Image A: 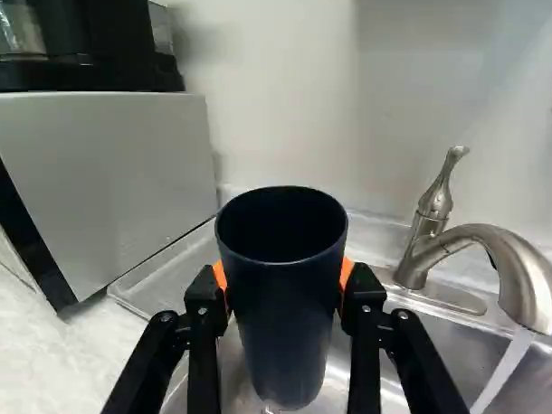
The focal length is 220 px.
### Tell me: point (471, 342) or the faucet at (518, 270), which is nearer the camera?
faucet at (518, 270)

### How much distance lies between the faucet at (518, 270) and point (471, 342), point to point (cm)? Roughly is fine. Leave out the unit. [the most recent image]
27

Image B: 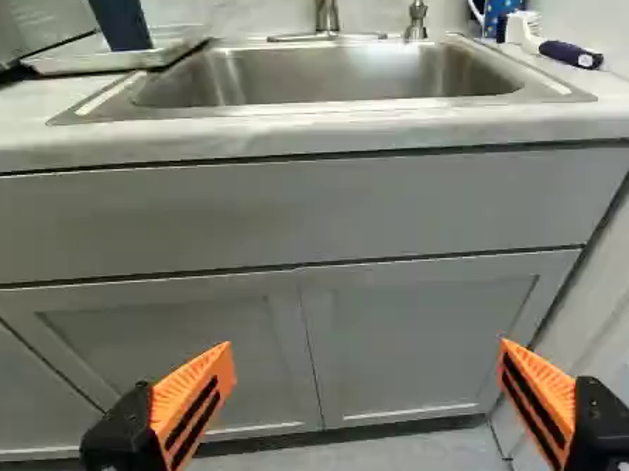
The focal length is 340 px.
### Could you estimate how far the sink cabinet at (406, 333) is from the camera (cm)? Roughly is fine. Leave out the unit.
61

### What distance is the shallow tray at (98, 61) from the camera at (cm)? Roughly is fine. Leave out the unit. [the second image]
61

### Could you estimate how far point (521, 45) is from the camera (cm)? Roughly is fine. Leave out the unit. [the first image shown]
30

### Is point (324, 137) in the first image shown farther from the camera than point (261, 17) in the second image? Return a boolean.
false

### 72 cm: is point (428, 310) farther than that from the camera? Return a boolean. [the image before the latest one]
false

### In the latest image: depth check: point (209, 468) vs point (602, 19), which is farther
point (209, 468)

